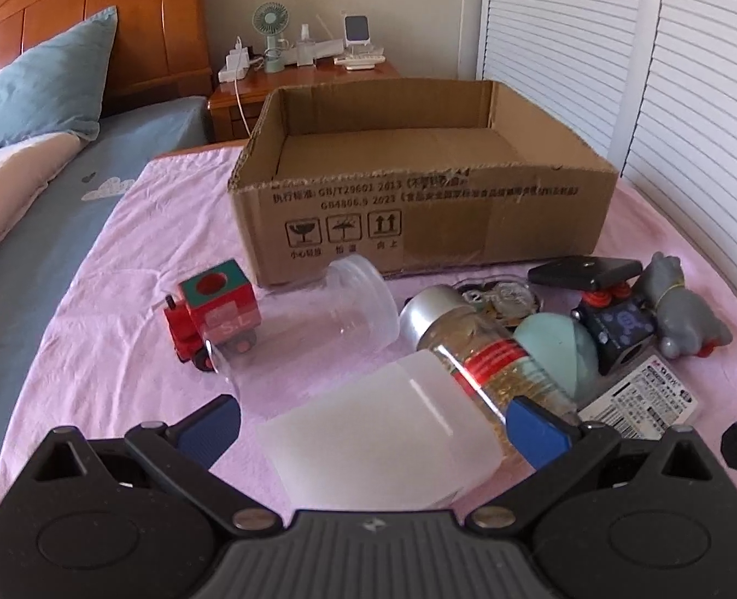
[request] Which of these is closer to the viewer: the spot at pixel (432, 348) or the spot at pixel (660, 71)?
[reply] The spot at pixel (432, 348).
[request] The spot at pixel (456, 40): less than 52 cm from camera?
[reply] No.
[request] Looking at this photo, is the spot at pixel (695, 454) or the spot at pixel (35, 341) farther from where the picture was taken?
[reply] The spot at pixel (35, 341).
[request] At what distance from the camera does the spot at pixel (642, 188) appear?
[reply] 54.9 cm.
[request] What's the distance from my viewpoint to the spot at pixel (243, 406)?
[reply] 20.0 cm.
